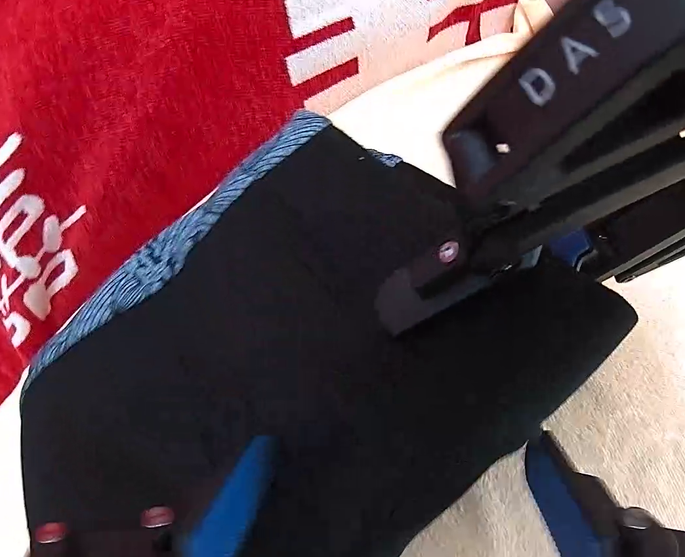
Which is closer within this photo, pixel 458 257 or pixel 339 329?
pixel 458 257

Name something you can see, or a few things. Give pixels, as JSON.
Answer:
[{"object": "red blanket", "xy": [84, 77]}]

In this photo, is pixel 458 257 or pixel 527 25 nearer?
pixel 458 257

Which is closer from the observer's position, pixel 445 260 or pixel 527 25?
pixel 445 260

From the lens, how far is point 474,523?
0.430 feet

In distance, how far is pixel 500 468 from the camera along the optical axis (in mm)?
139

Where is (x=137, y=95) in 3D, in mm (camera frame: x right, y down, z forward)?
(-144, -129, 238)

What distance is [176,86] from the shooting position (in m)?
0.247

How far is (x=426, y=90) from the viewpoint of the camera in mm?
302

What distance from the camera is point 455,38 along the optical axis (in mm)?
315

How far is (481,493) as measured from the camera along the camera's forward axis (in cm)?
13.6

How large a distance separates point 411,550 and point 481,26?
0.407 meters

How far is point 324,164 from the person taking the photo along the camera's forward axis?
0.185 metres

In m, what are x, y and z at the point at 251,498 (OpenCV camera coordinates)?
(-0.027, 0.060, 0.100)

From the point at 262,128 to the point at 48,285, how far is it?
8.25 inches

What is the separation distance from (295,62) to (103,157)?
154 millimetres

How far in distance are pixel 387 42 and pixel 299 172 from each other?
0.186 metres

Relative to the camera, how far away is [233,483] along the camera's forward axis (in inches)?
3.61
